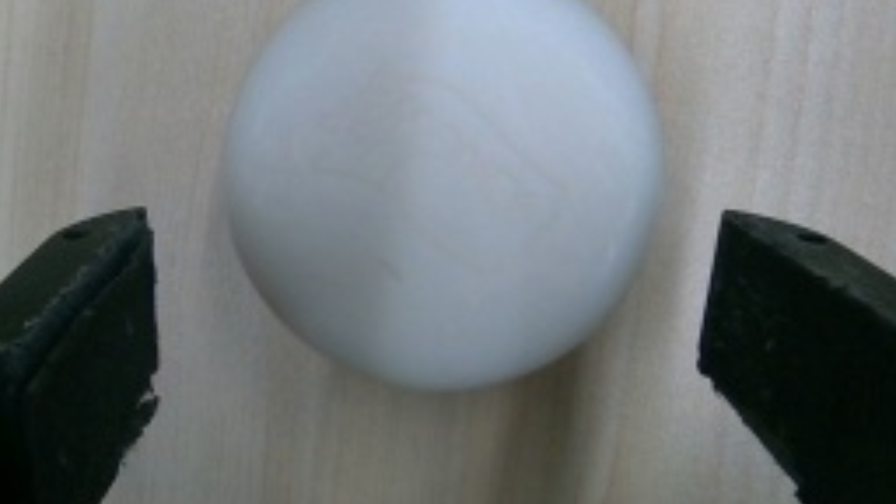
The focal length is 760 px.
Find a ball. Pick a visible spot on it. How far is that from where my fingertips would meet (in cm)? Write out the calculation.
Where the fingertips would meet: pixel (429, 257), depth ≈ 11.4 cm
Ball: pixel (446, 169), depth ≈ 10.7 cm
Ahead = object depth - fingertip depth = 10.7 - 11.4 = -0.7 cm
Right of the fingertips ≈ 0.2 cm
Down from the fingertips ≈ -1.3 cm
Distance = √(ahead² + right² + down²) = √((-0.7)² + 0.2² + (-1.3)²) = 1.5 cm
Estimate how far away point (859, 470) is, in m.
0.07
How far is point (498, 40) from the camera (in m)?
0.11
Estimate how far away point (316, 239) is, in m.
0.11
